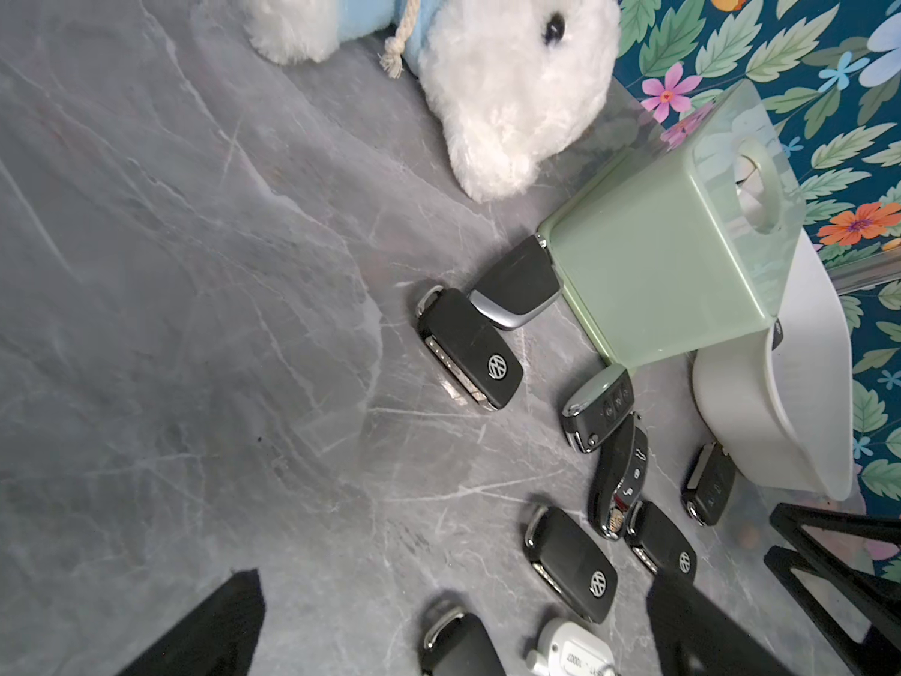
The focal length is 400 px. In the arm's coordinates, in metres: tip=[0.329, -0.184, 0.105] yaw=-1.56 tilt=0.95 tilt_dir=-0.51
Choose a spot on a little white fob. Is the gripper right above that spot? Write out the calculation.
Little white fob: pixel (572, 661)
Where the gripper would land: (338, 553)
Gap right in the picture ≈ 0.122 m
Gap up in the picture ≈ -0.054 m
Picture right, in the arm's axes = (cos(yaw), sin(yaw)) = (cos(-1.56), sin(-1.56)) = (0.011, -1.000)
Picture up, in the arm's axes = (-sin(yaw), cos(yaw)) = (1.000, 0.011)
Move = gap right * picture right + gap up * picture up = 0.122 * (0.011, -1.000) + (-0.054) * (1.000, 0.011) = (-0.053, -0.123) m
New position = tip + move = (0.329, -0.184) + (-0.053, -0.123) = (0.276, -0.307) m
Length of the move = sqrt((-0.053)^2 + (-0.123)^2) = 0.134 m
Lined up (within 0.02 m)? 0.134 >= 0.02, so no
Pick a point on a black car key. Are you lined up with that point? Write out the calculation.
Black car key: pixel (564, 553)
Where the gripper would land: (338, 553)
Gap right in the picture ≈ 0.117 m
Gap up in the picture ≈ -0.006 m
Picture right, in the arm's axes = (cos(yaw), sin(yaw)) = (cos(-1.56), sin(-1.56)) = (0.011, -1.000)
Picture up, in the arm's axes = (-sin(yaw), cos(yaw)) = (1.000, 0.011)
Move = gap right * picture right + gap up * picture up = 0.117 * (0.011, -1.000) + (-0.006) * (1.000, 0.011) = (-0.005, -0.117) m
New position = tip + move = (0.329, -0.184) + (-0.005, -0.117) = (0.324, -0.301) m
Length of the move = sqrt((-0.005)^2 + (-0.117)^2) = 0.117 m
Lined up (within 0.02 m)? 0.117 >= 0.02, so no
